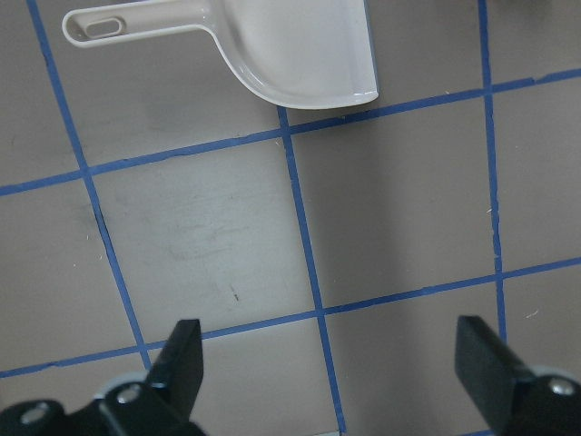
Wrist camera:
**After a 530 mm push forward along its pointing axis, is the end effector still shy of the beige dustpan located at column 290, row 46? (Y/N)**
N.

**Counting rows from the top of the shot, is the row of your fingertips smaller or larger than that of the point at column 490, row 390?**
Smaller.

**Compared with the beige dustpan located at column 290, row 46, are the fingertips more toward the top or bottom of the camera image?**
Bottom.

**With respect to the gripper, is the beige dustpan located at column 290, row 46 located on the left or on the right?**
Left!

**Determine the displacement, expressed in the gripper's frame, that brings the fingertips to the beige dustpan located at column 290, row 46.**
Left: 27 mm, up: 157 mm, forward: 342 mm.

